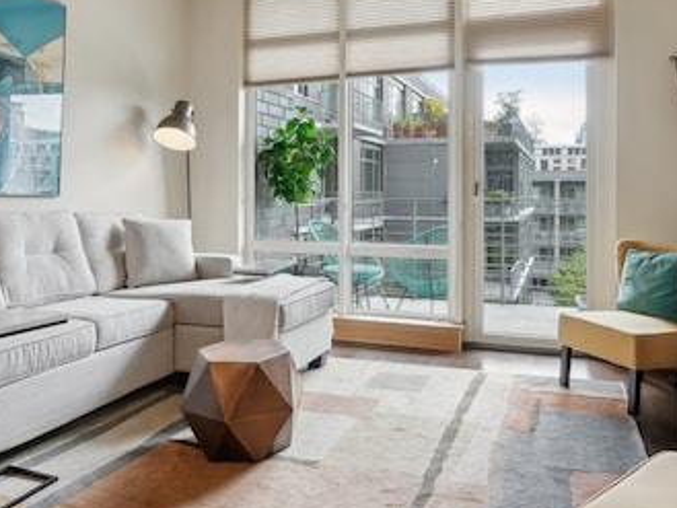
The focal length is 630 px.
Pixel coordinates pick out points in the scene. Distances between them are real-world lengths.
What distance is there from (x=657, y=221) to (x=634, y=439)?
1.61 m

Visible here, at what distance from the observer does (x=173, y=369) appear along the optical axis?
3.48 meters

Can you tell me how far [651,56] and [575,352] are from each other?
193cm

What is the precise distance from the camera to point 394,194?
465 centimetres

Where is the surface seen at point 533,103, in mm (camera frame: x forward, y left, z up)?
(4210, -1345, 1038)

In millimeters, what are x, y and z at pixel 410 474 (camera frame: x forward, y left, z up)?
(2414, -268, -797)

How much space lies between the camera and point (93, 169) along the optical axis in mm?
4135

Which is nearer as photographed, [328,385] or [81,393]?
[81,393]

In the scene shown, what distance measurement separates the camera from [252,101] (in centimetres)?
501

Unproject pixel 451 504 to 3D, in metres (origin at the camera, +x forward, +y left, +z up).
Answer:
(2.18, -0.38, -0.82)

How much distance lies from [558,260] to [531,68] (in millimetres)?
1317

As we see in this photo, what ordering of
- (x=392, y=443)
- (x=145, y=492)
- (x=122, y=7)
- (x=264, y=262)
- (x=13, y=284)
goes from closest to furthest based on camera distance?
(x=145, y=492) < (x=392, y=443) < (x=13, y=284) < (x=122, y=7) < (x=264, y=262)

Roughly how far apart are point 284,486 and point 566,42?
3.22 m

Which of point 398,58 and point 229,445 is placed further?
point 398,58

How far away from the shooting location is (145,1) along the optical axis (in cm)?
451

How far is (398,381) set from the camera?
3.59 metres

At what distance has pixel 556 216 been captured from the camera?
13.9 feet

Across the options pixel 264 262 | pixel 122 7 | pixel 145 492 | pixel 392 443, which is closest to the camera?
pixel 145 492

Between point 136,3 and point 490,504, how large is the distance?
398 cm

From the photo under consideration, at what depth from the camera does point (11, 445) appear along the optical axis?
8.15ft

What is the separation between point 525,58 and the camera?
408 cm

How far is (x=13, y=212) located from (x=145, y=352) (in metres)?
1.08

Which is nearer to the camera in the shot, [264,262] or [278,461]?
[278,461]
